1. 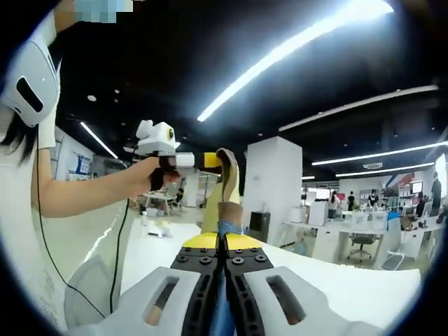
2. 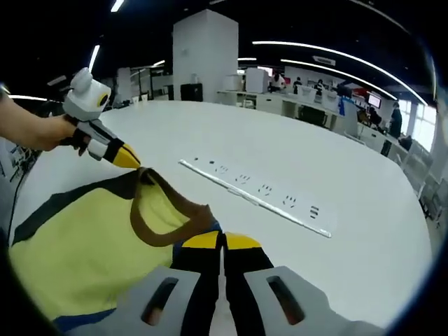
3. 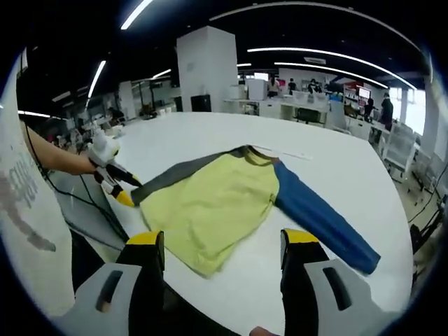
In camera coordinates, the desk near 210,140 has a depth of 0.73m.
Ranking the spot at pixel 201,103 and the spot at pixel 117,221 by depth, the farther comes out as the spot at pixel 201,103.
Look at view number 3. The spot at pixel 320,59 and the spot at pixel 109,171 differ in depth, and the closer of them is the spot at pixel 109,171.
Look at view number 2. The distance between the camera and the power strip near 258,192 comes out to 0.21m.
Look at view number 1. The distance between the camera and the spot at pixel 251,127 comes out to 3.35m.
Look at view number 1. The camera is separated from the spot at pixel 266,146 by 3.37m.
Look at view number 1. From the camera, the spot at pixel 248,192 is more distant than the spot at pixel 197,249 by 3.44m.
